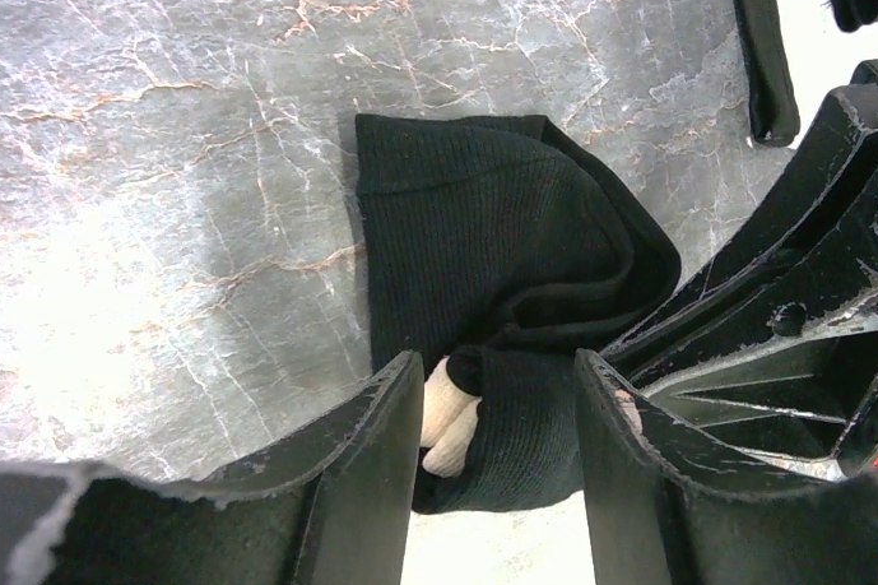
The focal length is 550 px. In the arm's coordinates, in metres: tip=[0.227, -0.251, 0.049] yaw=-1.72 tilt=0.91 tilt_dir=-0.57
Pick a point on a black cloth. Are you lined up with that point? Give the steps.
Black cloth: at (524, 260)
Going straight down, the gripper lands at: (480, 357)
Offset right in the image ≈ 0.022 m
Offset up in the image ≈ 0.027 m
Image right, in the arm's axes = (cos(yaw), sin(yaw)) = (cos(-1.72), sin(-1.72)) = (-0.149, -0.989)
Image up, in the arm's axes = (-sin(yaw), cos(yaw)) = (0.989, -0.149)
Move = offset right · image right + offset up · image up = 0.022 · (-0.149, -0.989) + 0.027 · (0.989, -0.149) = (0.023, -0.026) m
Goal = tip + move = (0.227, -0.251) + (0.023, -0.026) = (0.250, -0.277) m
Distance to move = √(0.023² + (-0.026)²) = 0.035 m
Lined up (within 0.02 m)? 0.035 ≥ 0.02, so no
